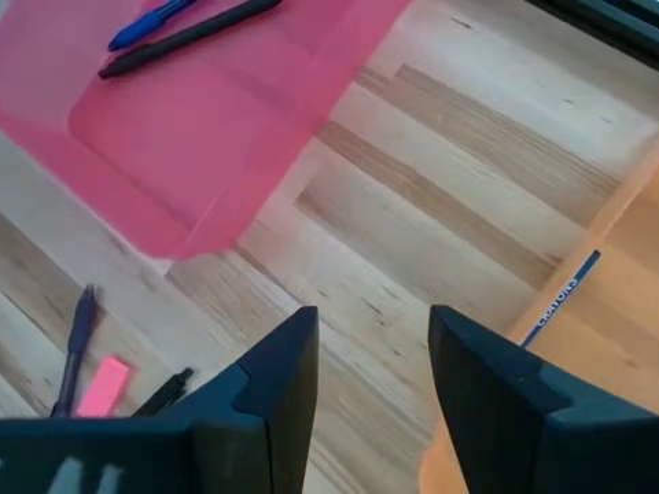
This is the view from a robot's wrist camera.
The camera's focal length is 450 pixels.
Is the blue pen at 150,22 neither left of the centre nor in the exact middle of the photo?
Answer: no
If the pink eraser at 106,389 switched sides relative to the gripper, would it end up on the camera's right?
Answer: yes
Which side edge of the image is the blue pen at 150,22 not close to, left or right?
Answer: right
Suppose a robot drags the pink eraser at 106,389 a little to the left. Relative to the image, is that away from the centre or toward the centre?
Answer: away from the centre
